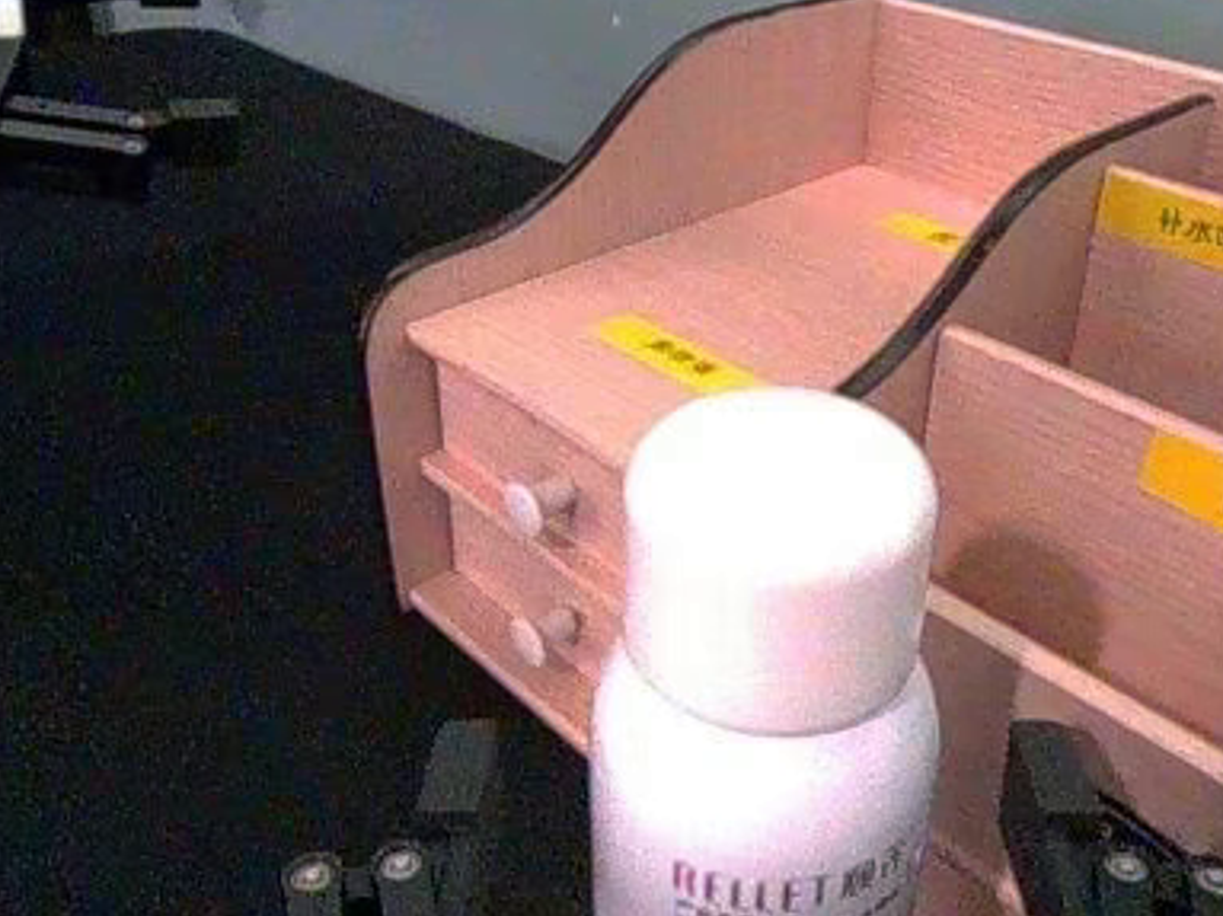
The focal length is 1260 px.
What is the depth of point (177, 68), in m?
0.765
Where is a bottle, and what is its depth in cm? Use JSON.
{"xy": [761, 735], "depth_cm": 13.9}
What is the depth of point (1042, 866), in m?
0.144
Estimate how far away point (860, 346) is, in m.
0.298
